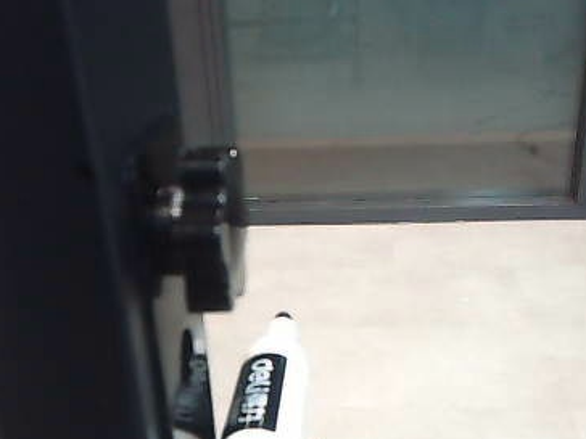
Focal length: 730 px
how much behind the surface at (13, 185) is the surface at (401, 240)
Answer: 2.01 m
